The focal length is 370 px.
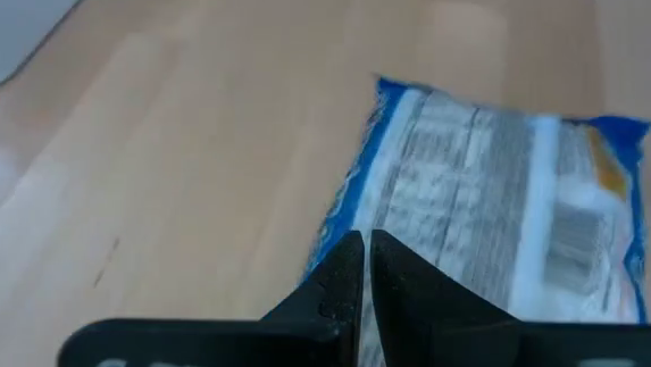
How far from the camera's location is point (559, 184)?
0.15 meters

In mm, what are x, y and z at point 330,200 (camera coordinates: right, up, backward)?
(2, -8, -172)

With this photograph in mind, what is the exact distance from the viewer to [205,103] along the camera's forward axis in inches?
8.24

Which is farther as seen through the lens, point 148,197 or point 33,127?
point 33,127

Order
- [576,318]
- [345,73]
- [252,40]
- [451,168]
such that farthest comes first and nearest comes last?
[252,40] → [345,73] → [451,168] → [576,318]

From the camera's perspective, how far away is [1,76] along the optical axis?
0.23m

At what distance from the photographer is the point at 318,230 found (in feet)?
0.54

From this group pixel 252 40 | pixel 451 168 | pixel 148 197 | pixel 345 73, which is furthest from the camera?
pixel 252 40

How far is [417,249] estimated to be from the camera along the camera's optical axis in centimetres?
14.6

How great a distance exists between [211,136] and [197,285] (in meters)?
0.08

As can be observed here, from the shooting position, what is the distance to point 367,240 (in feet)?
0.50

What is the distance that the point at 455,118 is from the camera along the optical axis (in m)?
0.17

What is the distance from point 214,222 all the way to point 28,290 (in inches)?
3.52

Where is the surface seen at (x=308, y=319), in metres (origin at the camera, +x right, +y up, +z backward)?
(-0.003, -0.021, -0.058)

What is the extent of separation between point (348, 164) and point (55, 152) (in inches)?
6.50

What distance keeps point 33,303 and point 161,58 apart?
152 millimetres

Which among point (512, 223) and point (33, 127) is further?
point (33, 127)

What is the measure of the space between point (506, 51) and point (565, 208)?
0.10m

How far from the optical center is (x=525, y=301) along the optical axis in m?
0.13

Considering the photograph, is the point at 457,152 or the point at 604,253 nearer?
the point at 604,253

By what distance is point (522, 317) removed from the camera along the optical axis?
0.427 ft

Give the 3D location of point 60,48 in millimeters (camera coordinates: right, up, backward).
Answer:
(-181, 92, -250)

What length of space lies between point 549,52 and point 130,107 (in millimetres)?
239
